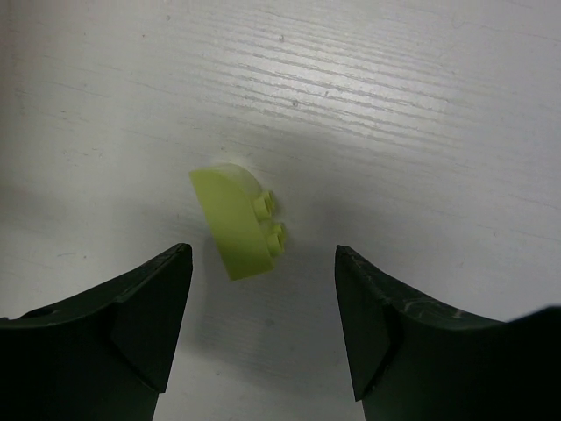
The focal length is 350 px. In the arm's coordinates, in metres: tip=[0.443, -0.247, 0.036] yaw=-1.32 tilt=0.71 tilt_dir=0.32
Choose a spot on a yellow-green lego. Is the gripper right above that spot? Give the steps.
Yellow-green lego: at (238, 210)
Spot straight below the gripper: (261, 252)
Offset right in the picture ~ -0.007 m
Offset up in the picture ~ 0.020 m
Picture right, in the arm's axes = (cos(yaw), sin(yaw)) = (cos(-1.32), sin(-1.32)) = (0.248, -0.969)
Picture up, in the arm's axes = (-sin(yaw), cos(yaw)) = (0.969, 0.248)
Move = offset right * picture right + offset up * picture up = -0.007 * (0.248, -0.969) + 0.020 * (0.969, 0.248) = (0.018, 0.012) m
Target = tip + move = (0.443, -0.247) + (0.018, 0.012) = (0.461, -0.235) m
Length of the move = sqrt(0.018**2 + 0.012**2) = 0.022 m
Lined up (within 0.02 m)? 0.022 >= 0.02, so no
